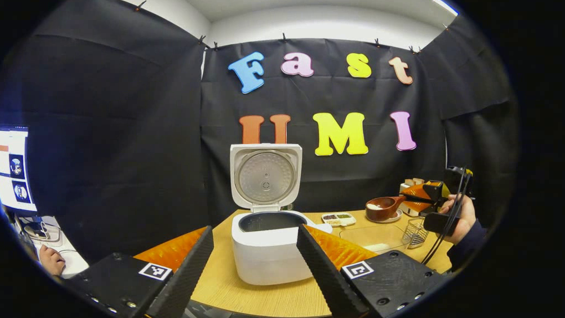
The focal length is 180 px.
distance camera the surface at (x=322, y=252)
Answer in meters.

It's about 0.099 m away.

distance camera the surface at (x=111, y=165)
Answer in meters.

It's about 0.465 m away.

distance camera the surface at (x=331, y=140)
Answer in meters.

It's about 1.000 m away.

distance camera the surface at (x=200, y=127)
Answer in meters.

It's about 0.982 m away.

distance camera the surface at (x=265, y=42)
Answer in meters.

It's about 0.994 m away.

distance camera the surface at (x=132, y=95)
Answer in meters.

It's about 0.525 m away.

